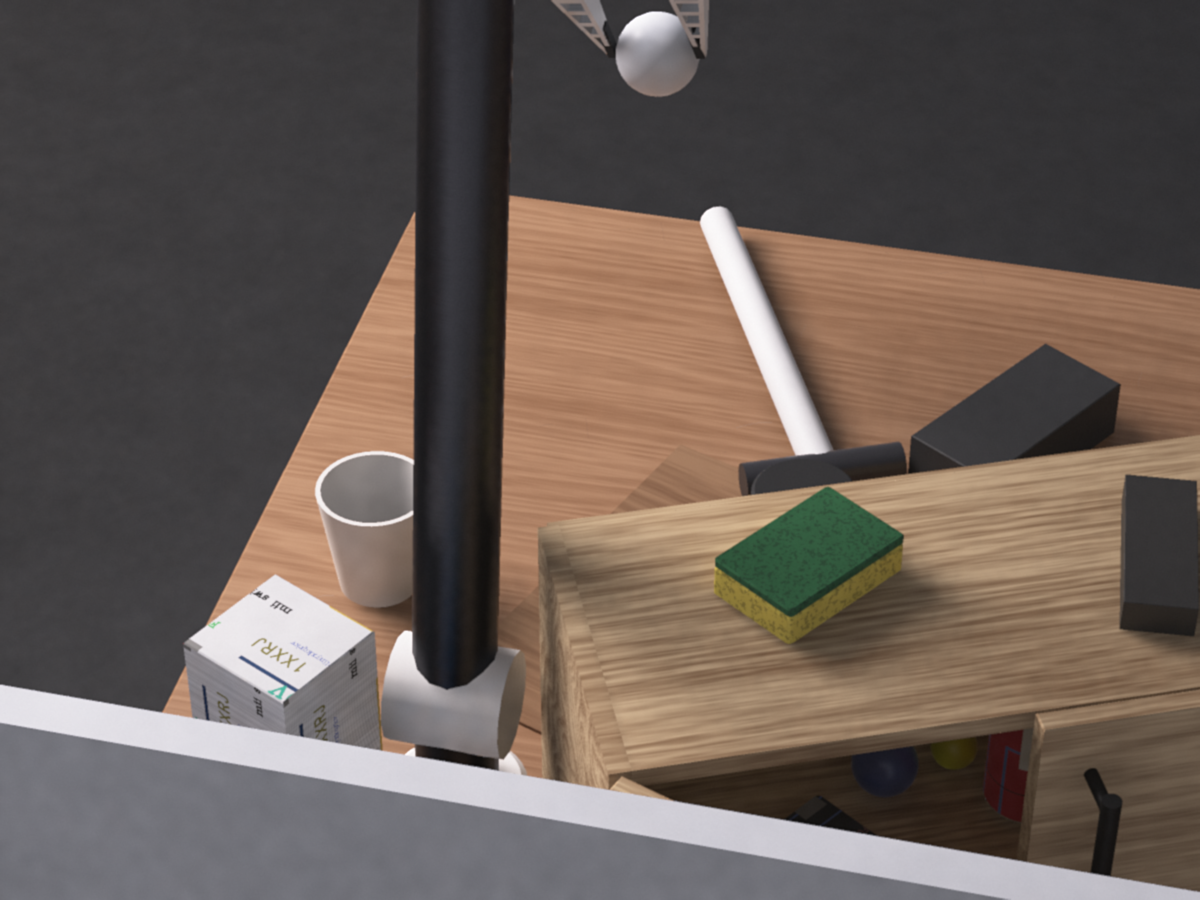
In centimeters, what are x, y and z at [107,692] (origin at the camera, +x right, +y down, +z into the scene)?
(-48.1, 23.7, 287.4)

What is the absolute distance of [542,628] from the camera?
65.46 inches

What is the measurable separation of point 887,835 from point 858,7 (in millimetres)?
2302

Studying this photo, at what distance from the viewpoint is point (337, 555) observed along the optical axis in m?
1.88

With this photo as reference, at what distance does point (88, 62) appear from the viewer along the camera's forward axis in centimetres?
376.7

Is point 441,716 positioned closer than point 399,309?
Yes

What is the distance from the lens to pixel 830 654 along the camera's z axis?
1.55m

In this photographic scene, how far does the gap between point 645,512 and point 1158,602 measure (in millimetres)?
287

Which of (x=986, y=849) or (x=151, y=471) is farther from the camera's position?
(x=151, y=471)

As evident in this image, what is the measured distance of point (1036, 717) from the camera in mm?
1515

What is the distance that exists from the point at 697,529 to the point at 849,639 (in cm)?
11.8

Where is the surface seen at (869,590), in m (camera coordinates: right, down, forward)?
(0.145, 0.076, 1.584)

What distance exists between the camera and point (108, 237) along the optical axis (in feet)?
11.38

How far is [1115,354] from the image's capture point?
6.899ft

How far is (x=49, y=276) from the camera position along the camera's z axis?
340.8 centimetres

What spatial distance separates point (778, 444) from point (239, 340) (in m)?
1.40

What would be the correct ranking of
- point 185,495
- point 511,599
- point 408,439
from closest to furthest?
point 511,599 → point 408,439 → point 185,495
